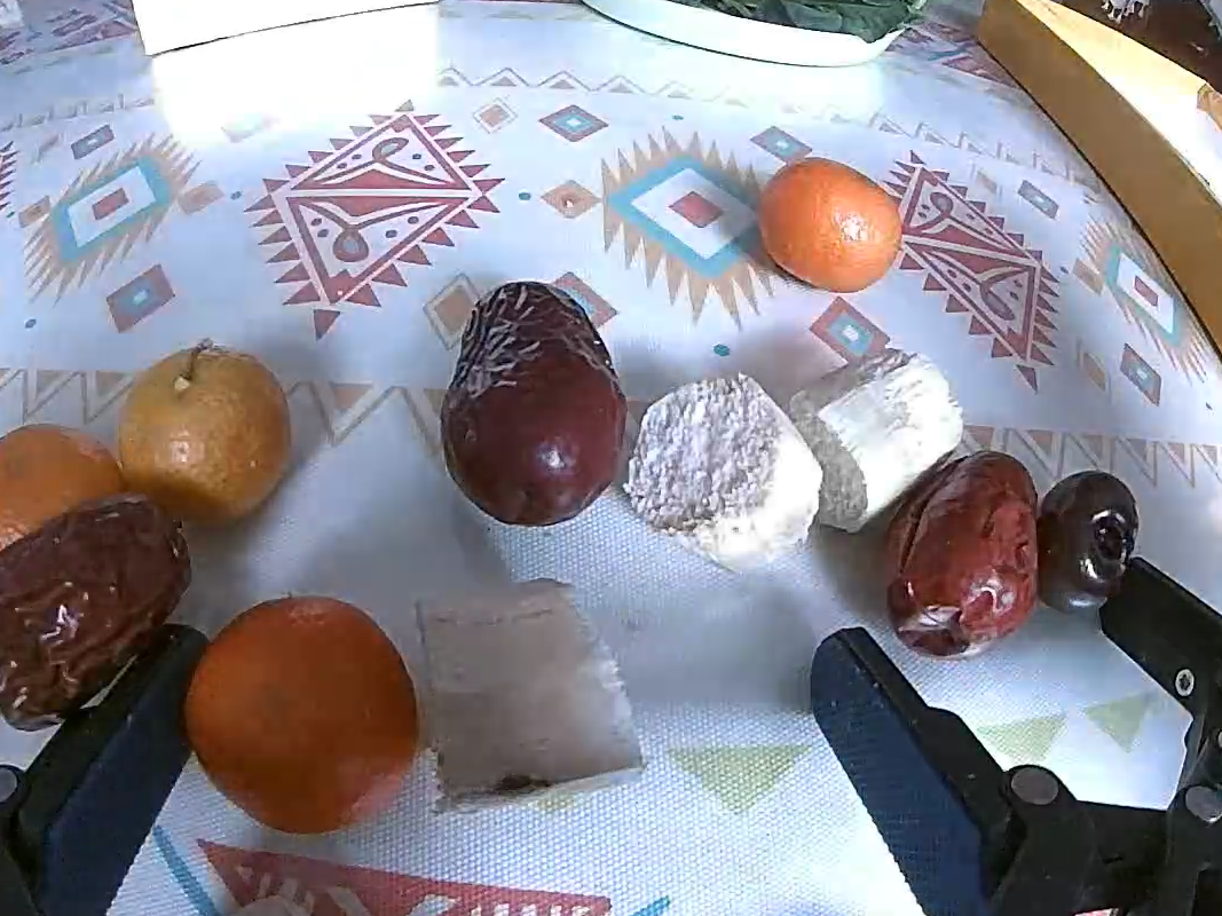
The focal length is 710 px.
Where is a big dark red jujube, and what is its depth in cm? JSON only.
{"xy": [534, 407], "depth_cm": 11.1}
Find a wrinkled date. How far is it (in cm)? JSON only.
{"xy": [68, 607], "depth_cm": 7.8}
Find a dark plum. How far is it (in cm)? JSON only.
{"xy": [1087, 538], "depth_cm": 9.9}
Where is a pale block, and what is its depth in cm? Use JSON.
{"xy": [520, 693], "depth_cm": 8.1}
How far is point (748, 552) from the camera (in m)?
0.109
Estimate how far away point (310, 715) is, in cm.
8.2
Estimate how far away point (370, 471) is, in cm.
13.7
